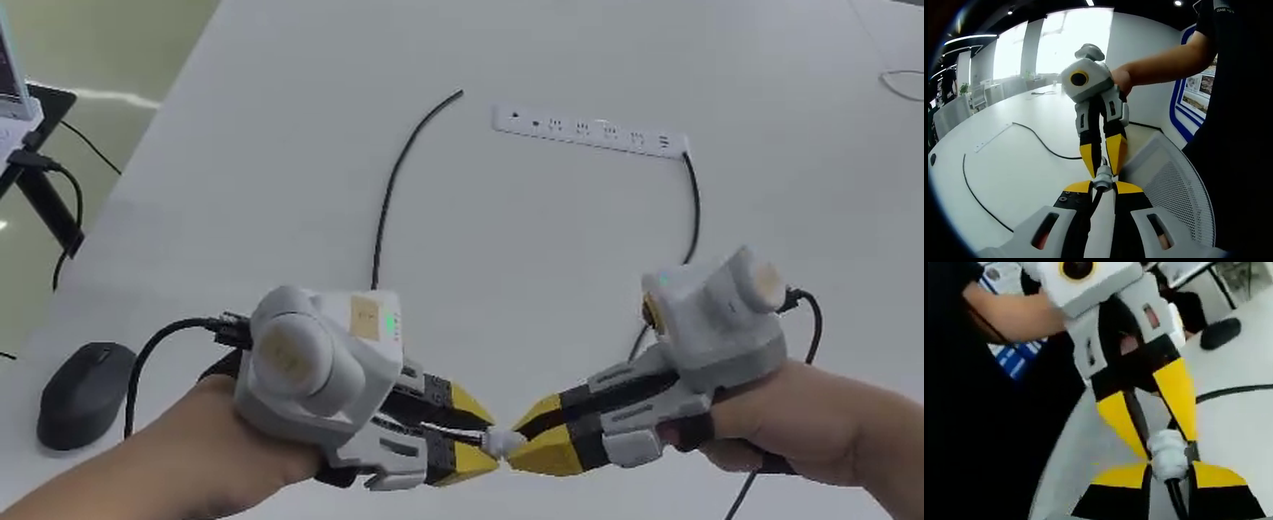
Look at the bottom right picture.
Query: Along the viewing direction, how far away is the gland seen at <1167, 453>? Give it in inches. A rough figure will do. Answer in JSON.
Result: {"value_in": 5}
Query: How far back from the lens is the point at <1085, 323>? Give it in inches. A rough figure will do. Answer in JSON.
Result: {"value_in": 7}
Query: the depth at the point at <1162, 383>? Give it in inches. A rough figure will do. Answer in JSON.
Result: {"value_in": 6}
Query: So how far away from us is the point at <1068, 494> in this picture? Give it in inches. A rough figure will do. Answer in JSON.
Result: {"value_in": 10}
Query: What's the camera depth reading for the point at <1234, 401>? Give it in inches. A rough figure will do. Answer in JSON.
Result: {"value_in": 12}
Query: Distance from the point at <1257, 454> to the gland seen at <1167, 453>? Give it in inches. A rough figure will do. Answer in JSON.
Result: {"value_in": 8}
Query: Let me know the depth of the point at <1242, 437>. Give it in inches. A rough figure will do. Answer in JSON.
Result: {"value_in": 10}
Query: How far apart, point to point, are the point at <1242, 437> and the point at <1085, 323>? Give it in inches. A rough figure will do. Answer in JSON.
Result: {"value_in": 10}
